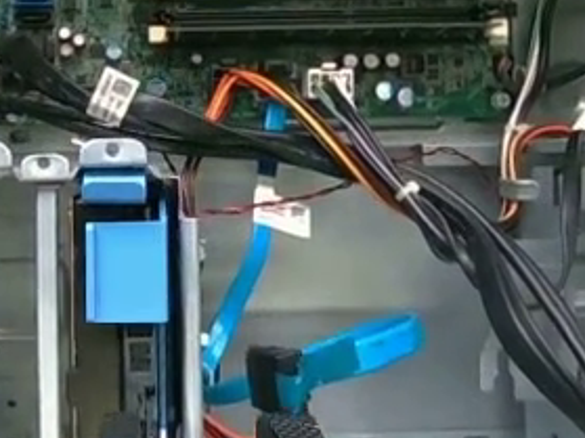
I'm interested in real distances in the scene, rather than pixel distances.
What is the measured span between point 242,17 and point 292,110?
5.5cm

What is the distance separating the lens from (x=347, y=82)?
340 millimetres

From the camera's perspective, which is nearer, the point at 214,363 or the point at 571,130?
the point at 214,363

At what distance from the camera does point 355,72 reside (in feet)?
1.176

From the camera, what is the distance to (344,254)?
388 mm

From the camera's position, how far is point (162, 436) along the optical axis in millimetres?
226

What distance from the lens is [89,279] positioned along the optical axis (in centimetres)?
21.2

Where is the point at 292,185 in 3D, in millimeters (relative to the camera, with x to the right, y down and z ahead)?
(-1, -14, 334)

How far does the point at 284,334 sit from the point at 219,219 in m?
0.061

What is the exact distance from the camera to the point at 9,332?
0.361m

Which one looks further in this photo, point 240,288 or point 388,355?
point 240,288

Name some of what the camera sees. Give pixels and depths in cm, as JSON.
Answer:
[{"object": "disk", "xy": [126, 313], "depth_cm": 21.6}]

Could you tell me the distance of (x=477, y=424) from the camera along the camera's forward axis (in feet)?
1.319

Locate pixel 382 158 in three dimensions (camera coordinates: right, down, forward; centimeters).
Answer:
(3.2, -2.3, 31.4)

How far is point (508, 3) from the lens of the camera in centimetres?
35.4

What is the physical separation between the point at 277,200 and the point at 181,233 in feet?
0.293

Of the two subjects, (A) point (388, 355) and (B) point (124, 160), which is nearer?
(B) point (124, 160)

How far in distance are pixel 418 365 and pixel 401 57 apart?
13.8 centimetres
